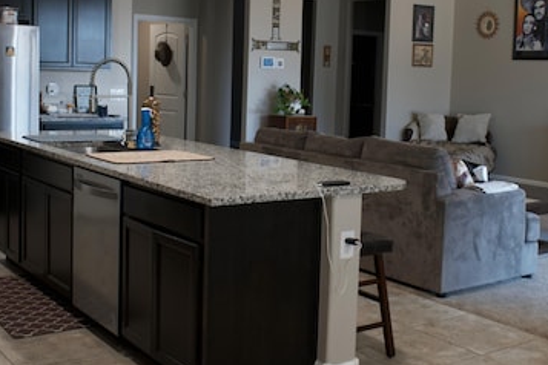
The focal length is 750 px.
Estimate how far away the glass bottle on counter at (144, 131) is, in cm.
420.3
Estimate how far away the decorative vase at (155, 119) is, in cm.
430.9
